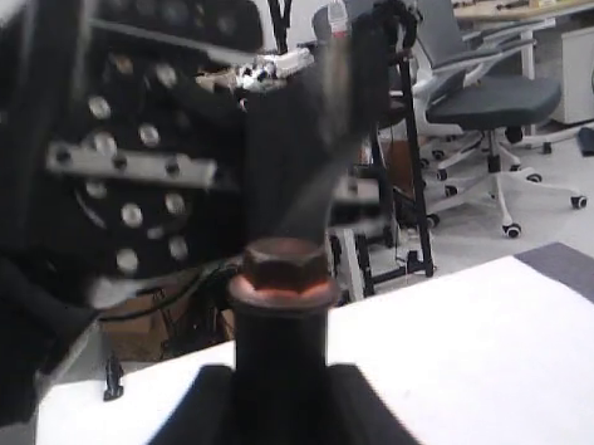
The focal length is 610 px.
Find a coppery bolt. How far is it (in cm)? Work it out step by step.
Location: (281, 263)
Edge pixels: (244, 260), (327, 268)
Apparent span = sqrt((327 - 244)^2 + (268 - 260)^2) = 83 px
True span ≈ 1.5 cm
Depth = focal length * true span / apparent span = 610 * 1.5 / 83 = 11.0 cm
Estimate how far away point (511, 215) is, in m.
2.725
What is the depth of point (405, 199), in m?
2.751
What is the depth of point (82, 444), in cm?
63.6
